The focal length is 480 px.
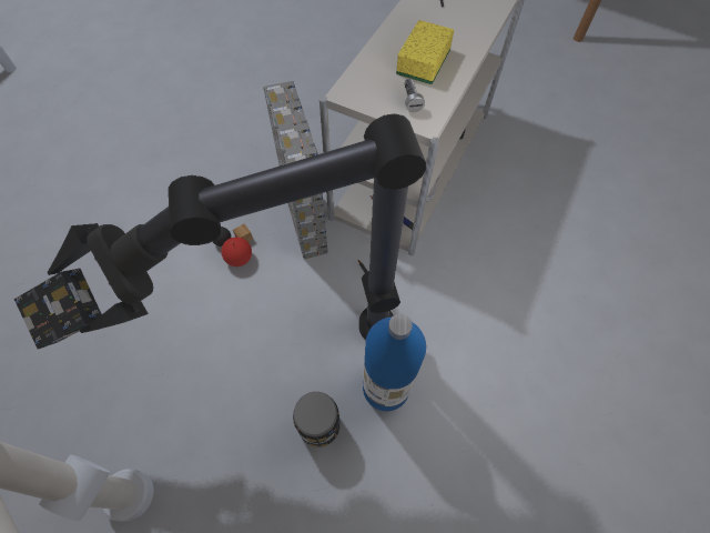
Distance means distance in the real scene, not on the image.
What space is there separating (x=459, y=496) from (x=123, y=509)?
54.7 cm

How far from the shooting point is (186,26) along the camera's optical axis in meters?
1.406

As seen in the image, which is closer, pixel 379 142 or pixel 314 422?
pixel 379 142

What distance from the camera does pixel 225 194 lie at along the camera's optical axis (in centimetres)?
50.8

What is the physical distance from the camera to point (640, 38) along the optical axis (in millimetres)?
1386

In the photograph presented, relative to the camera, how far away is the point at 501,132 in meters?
1.203

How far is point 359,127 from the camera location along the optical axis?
96.7cm

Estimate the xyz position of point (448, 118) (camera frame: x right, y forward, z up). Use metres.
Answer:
(0.151, 0.764, 0.238)

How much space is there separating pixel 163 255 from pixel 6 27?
135.1 centimetres

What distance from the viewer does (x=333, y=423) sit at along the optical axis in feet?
2.483

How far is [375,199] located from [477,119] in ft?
2.490

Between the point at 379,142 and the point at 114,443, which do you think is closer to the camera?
the point at 379,142

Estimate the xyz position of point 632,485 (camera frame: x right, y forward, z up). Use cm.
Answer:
(47.3, 81.0, -37.3)

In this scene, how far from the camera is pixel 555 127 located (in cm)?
121.3

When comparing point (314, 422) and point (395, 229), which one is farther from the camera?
point (314, 422)

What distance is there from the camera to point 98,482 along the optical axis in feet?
2.086

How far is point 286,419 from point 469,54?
2.372 ft
